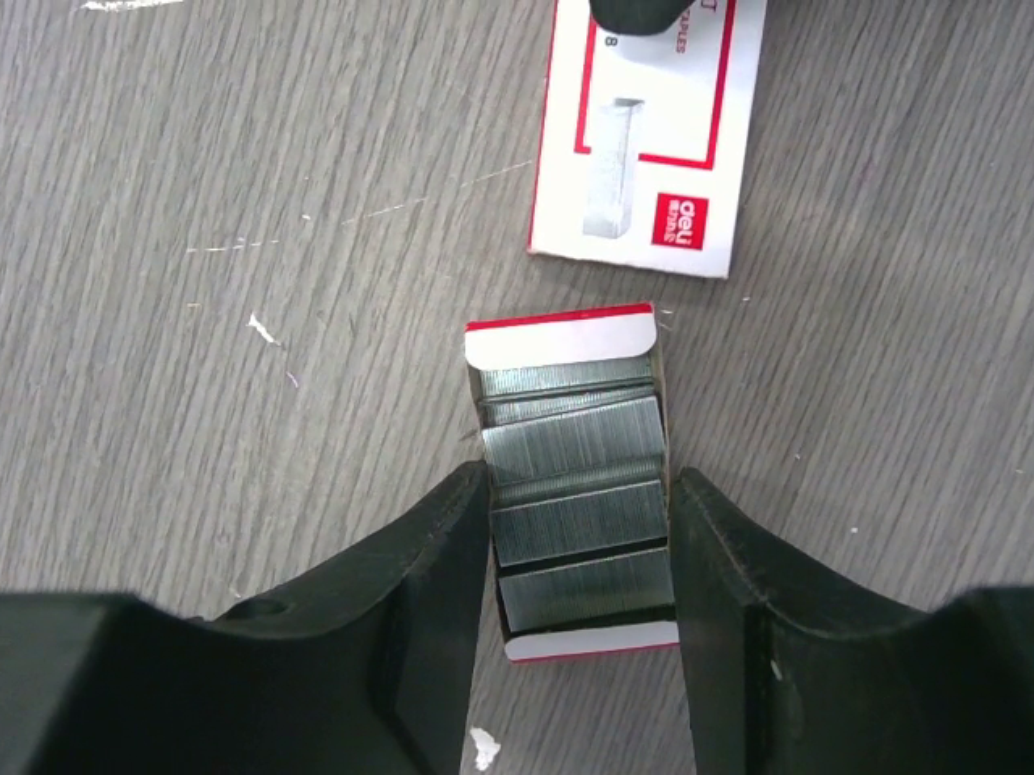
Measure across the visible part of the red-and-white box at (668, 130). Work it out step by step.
Actual size ≈ 4.0 cm
Endpoints: (542, 114), (744, 140)
Apparent size = √((744 - 542)² + (140 - 114)²) = 204 px
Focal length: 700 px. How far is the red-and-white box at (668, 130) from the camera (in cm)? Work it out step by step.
Distance = focal length × actual size / apparent size = 700 × 4.0 / 204 = 13.7 cm
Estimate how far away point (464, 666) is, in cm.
11.9
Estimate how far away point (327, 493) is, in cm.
15.3
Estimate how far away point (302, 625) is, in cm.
6.6
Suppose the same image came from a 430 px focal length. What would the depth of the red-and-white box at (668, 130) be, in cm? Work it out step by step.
Distance = focal length × actual size / apparent size = 430 × 4.0 / 204 = 8.4 cm
